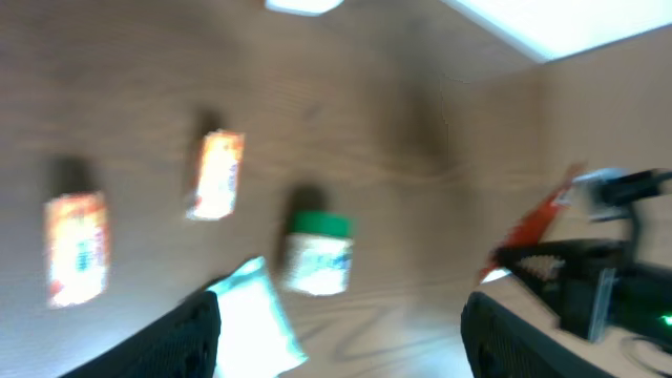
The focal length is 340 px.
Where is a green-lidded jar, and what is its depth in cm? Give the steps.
Pixel: (320, 236)
Opposite edges: (316, 294), (321, 213)
Apparent span = sqrt((321 - 316)^2 + (294 - 213)^2) = 81 px
Real span: about 8.4 cm
Distance from the camera = focal length * real span / apparent span = 340 * 8.4 / 81 = 35.3 cm
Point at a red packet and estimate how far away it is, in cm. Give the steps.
Pixel: (78, 237)
Opposite edges: (75, 194), (80, 302)
Apparent span = sqrt((80 - 75)^2 + (302 - 194)^2) = 108 px
Real span: about 7.6 cm
Distance from the camera = focal length * real span / apparent span = 340 * 7.6 / 108 = 23.9 cm
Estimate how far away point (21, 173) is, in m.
0.259
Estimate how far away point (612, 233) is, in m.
0.789
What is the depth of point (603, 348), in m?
0.787
